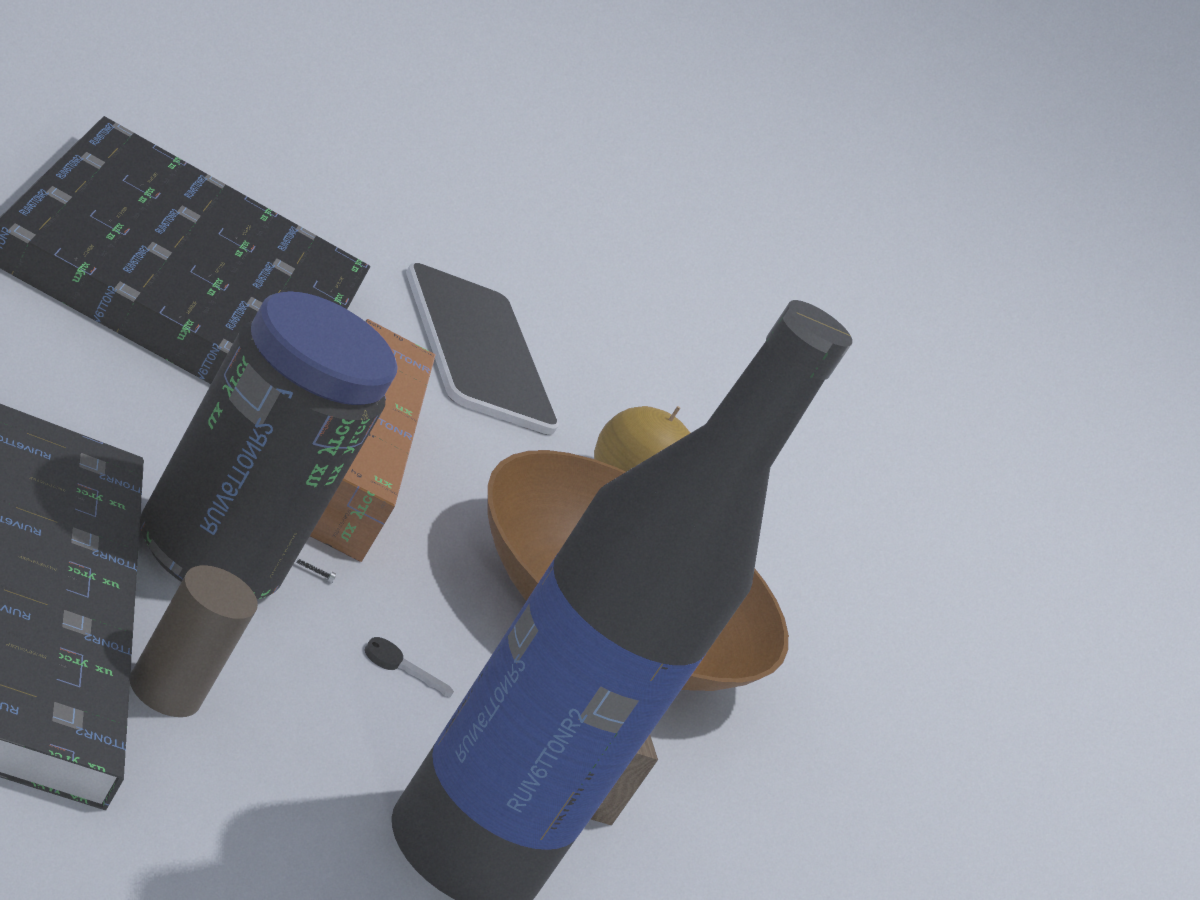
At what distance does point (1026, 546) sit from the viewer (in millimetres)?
1671

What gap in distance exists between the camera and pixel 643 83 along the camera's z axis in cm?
211.2

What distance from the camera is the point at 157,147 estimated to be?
1.395 metres

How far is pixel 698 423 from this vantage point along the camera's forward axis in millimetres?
1542

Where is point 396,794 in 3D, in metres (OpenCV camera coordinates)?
(-0.093, 0.157, 1.028)

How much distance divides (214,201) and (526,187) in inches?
15.94

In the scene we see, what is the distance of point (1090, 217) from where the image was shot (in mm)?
2591

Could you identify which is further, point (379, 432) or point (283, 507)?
point (379, 432)

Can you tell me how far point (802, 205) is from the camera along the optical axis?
206.2 centimetres

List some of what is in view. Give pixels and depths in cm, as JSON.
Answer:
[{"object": "box", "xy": [162, 248], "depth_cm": 129.0}, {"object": "key", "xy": [395, 660], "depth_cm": 110.9}]

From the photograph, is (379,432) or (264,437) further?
(379,432)

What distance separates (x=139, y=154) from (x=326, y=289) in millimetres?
143

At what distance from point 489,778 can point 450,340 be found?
1.667 feet

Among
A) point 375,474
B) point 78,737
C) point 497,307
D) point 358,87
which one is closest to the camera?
point 78,737

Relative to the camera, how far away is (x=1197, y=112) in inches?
137.52

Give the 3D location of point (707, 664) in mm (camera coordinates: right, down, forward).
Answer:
(60, 119, 1255)

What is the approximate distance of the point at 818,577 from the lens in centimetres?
144.4

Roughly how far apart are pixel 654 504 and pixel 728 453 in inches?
1.44
